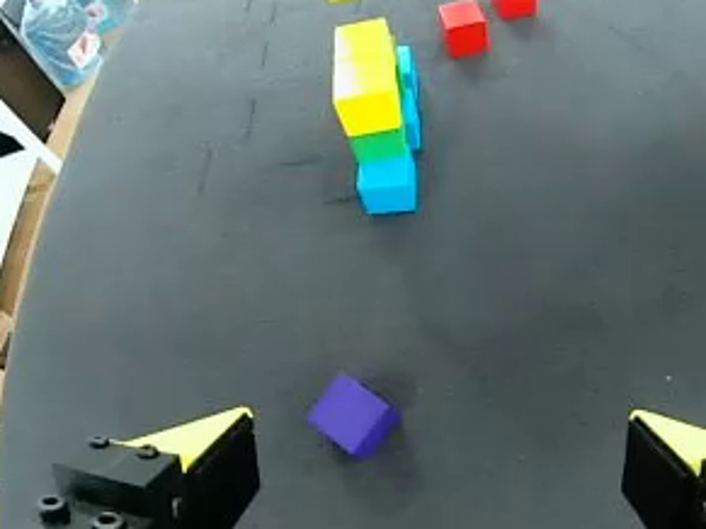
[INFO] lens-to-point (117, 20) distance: 191.3cm.
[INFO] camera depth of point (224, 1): 48.8cm.
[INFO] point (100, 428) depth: 31.2cm.
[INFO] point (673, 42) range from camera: 31.7cm.
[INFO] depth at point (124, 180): 40.4cm.
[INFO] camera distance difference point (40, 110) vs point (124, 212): 135.1cm.
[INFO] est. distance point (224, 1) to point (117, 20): 186.9cm.
